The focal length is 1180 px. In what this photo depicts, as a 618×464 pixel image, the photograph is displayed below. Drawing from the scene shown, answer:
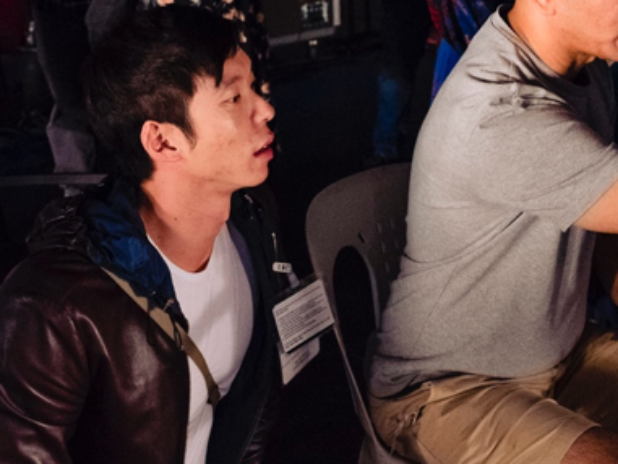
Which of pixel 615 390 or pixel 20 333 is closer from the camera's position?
pixel 20 333

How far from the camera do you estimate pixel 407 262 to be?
1.69 meters

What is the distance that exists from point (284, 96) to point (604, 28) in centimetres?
372

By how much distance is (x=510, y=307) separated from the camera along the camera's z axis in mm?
1608

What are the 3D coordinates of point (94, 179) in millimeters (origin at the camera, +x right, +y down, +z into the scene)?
(-375, -94, 2078)

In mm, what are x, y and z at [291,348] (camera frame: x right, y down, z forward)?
(-23, 152, 1573)

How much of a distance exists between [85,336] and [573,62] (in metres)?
0.78

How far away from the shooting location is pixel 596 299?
210 cm

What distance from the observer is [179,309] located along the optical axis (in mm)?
1381

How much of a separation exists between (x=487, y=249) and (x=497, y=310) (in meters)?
0.10

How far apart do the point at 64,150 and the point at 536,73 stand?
2.19m

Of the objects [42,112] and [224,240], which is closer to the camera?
[224,240]

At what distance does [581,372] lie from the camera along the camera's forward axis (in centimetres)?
176

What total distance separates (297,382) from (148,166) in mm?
1436

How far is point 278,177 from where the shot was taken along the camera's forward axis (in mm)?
3476

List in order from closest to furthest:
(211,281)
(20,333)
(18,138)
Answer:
(20,333), (211,281), (18,138)

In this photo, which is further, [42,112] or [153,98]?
[42,112]

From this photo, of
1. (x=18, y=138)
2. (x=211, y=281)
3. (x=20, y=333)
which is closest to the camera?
(x=20, y=333)

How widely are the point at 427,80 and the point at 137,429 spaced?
2.09 m

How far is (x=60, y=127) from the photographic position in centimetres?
346

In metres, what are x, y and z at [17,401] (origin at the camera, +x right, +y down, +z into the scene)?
(-0.31, 0.18, 1.27)

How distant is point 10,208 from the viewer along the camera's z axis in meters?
3.93

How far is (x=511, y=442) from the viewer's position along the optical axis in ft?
5.06
